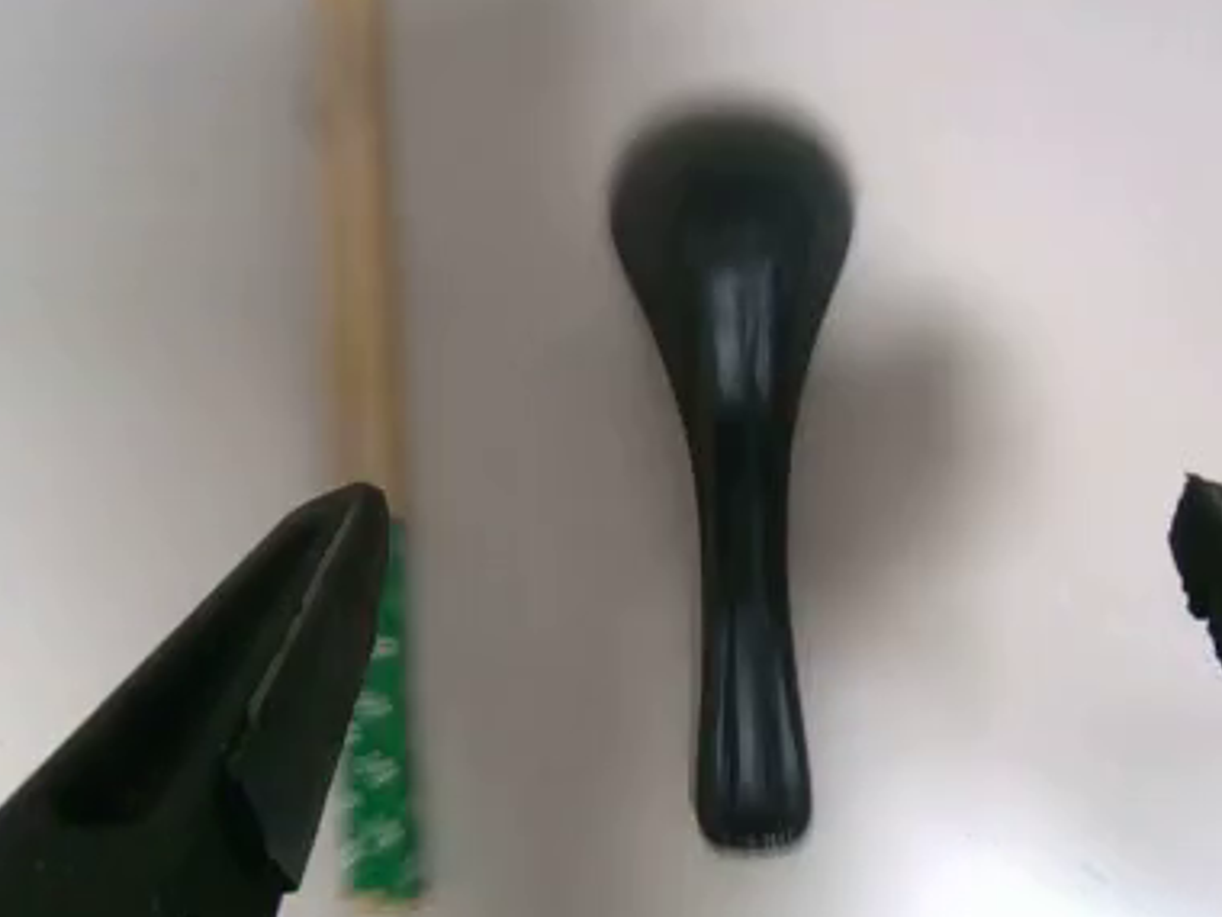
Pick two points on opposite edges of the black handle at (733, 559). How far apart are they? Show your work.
Physical size: about 13.9 cm
Edges: (733, 117), (733, 847)
Apparent size = 847 - 117 = 730 px
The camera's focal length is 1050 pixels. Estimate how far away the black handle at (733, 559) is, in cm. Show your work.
Distance = focal length * physical size / apparent size = 1050 * 13.9 / 730 = 20.0 cm
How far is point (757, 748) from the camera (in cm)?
19.3
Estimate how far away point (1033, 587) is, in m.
0.21
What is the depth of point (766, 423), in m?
0.19
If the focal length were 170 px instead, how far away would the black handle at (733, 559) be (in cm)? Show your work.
Distance = focal length * physical size / apparent size = 170 * 13.9 / 730 = 3.2 cm
